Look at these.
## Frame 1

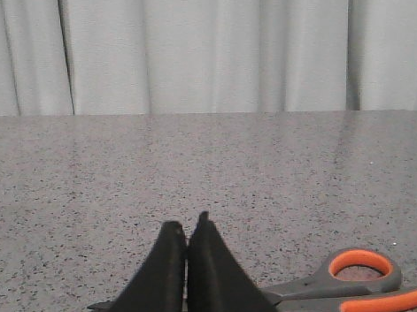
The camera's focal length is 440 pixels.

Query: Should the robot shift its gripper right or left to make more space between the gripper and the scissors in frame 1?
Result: left
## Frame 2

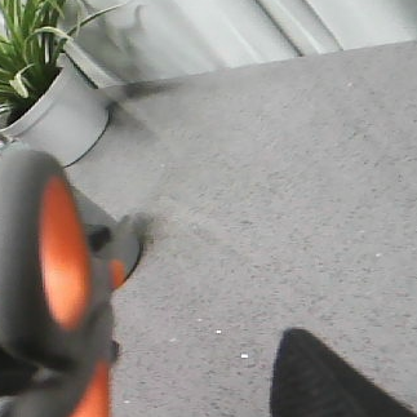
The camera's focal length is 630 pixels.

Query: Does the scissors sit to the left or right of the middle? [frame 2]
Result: left
